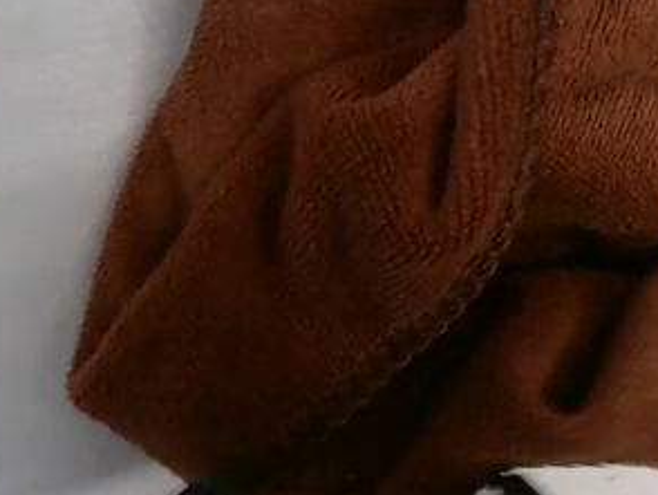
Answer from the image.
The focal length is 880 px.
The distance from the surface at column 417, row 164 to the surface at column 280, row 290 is three centimetres.
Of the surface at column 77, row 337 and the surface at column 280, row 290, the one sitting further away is the surface at column 77, row 337.
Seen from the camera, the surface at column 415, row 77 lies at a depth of twelve centimetres.
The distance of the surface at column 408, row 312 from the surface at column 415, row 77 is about three centimetres.
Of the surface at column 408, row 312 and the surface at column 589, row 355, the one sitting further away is the surface at column 589, row 355.
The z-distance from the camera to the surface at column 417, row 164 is twelve centimetres.
